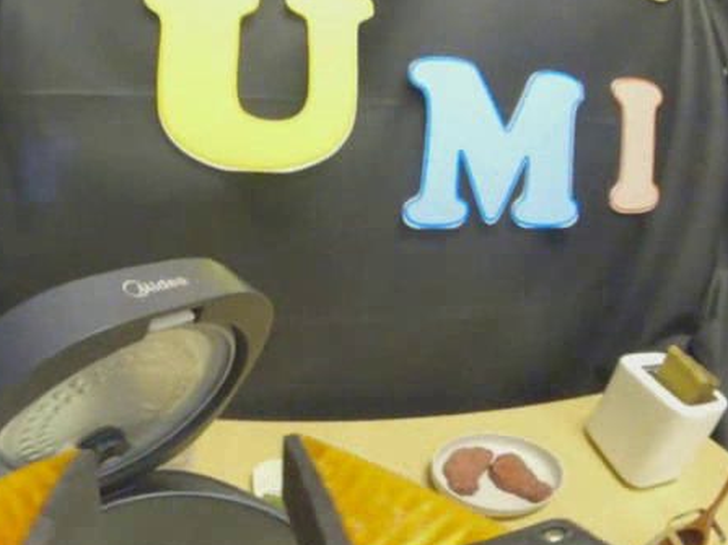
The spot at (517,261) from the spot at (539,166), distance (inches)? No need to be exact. Approximately 8 inches.
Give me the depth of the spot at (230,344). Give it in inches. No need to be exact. Approximately 16 inches.
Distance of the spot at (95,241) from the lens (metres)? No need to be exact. Approximately 0.71 metres.
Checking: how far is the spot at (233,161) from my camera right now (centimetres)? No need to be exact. Approximately 74 centimetres.
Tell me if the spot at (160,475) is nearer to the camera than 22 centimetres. Nope.
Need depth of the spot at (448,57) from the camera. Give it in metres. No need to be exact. Approximately 0.82 metres.
